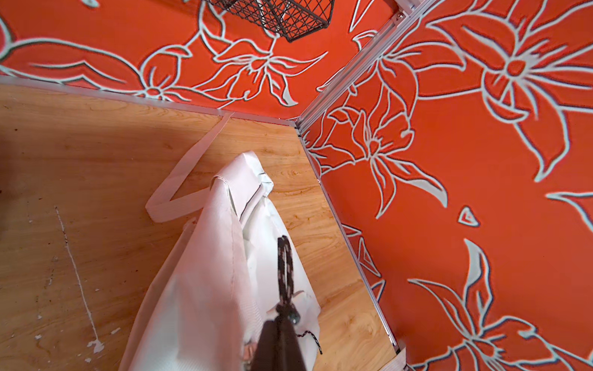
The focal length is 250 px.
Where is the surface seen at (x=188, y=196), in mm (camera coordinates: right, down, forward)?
(-195, 18, 442)

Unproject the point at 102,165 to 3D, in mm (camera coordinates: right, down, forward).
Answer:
(-300, -29, 367)

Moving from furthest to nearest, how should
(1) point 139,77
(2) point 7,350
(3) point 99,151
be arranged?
(1) point 139,77 → (3) point 99,151 → (2) point 7,350

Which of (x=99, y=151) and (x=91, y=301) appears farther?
(x=99, y=151)

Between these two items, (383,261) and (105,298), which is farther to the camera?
(383,261)

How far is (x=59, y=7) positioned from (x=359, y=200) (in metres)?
0.707

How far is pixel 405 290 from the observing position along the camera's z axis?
67.5 centimetres

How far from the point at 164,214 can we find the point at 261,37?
0.371 metres

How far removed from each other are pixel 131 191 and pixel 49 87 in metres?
0.204

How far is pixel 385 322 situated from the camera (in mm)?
657

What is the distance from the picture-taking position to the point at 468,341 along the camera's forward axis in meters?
0.592

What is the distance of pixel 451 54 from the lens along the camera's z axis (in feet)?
1.912

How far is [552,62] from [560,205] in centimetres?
23.6

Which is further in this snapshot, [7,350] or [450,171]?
[450,171]

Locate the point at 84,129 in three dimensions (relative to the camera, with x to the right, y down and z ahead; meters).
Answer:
(-0.335, -0.083, 0.374)

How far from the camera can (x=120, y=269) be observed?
1.062 ft

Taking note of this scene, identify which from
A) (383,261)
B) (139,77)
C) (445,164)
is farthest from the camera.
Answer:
(383,261)

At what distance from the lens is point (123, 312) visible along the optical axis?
30.5cm

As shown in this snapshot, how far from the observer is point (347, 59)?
2.279ft

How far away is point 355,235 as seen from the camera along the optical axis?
758mm

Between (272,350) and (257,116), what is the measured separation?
0.674m

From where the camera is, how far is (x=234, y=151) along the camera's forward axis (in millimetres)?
568

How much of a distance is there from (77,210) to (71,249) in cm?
5.1
